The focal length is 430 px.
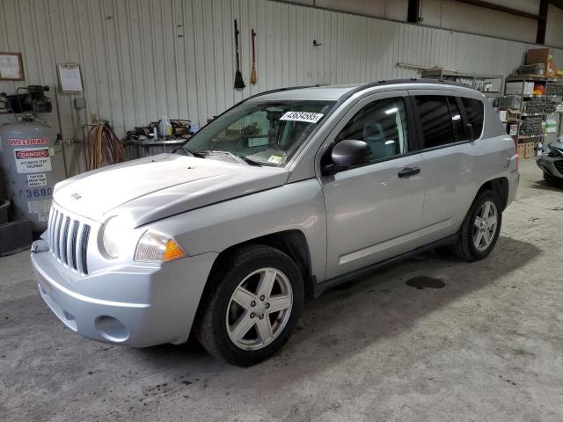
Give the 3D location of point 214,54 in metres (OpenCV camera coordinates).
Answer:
(-1.02, -2.37, 6.60)

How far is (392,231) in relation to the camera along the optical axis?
3.06m

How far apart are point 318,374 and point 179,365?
804mm

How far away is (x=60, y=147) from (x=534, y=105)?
1191 cm

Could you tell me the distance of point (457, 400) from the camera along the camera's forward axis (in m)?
2.17

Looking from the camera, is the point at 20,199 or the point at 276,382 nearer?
the point at 276,382

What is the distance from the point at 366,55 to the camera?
881cm

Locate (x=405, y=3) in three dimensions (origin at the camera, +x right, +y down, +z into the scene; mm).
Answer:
(2802, -4664, 9781)

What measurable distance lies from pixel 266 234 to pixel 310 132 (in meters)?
0.73

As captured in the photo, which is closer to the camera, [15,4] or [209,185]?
[209,185]

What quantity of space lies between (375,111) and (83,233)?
1.99 m

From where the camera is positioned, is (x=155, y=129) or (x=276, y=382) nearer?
(x=276, y=382)

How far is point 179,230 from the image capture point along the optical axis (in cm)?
205

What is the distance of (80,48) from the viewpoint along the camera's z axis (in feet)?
17.8

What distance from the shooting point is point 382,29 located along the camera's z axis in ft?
29.6

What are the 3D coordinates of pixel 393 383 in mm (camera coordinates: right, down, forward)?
(595, 918, 2307)

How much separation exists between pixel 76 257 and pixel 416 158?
7.57 feet

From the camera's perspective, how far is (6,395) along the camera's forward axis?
2268 mm

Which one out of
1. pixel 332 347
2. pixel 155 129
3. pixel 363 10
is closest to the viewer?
pixel 332 347

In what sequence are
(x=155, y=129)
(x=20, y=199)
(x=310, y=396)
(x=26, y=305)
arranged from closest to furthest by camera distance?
(x=310, y=396), (x=26, y=305), (x=20, y=199), (x=155, y=129)

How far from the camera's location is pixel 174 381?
2.36 meters

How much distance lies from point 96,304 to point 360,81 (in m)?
7.97

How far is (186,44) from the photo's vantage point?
20.7ft
